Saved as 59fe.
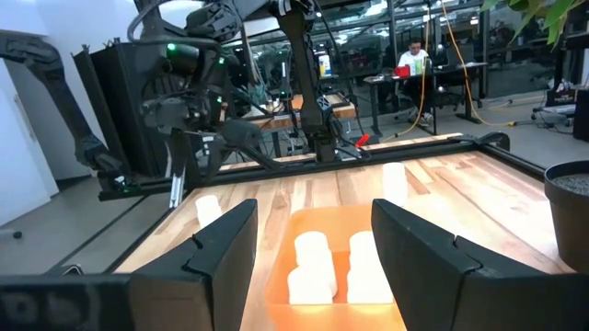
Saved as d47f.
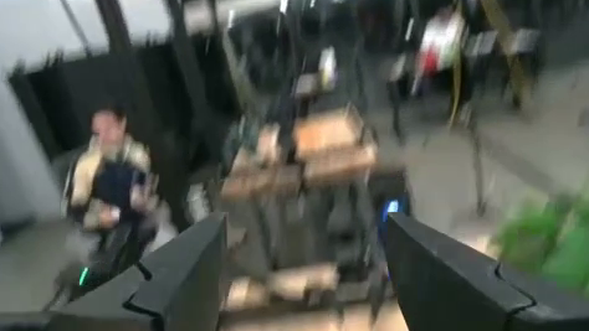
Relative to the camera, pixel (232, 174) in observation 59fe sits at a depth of 84 centimeters.
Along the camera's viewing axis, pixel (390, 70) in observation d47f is 444 centimeters out.
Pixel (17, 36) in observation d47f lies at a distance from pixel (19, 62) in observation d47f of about 24 centimeters.
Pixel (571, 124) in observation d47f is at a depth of 385 centimeters.
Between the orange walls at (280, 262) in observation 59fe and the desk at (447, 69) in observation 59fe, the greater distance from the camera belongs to the desk.
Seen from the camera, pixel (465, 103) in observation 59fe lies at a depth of 400 centimeters.
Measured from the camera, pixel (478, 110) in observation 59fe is 426 centimeters away.
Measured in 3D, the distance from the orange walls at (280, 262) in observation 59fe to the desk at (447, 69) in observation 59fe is 396 centimeters.
